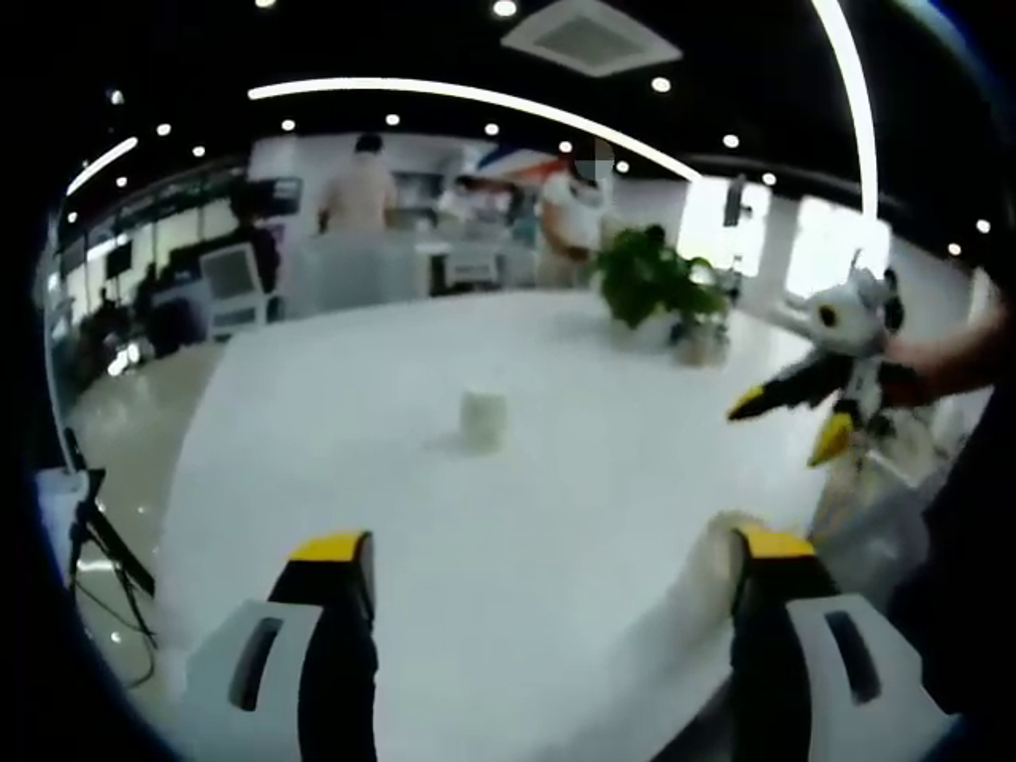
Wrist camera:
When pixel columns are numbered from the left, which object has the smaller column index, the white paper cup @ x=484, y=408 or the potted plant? the white paper cup
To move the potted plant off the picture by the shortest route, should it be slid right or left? right
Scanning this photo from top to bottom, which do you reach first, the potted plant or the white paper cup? the potted plant
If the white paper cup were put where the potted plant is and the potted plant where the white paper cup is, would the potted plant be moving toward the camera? yes
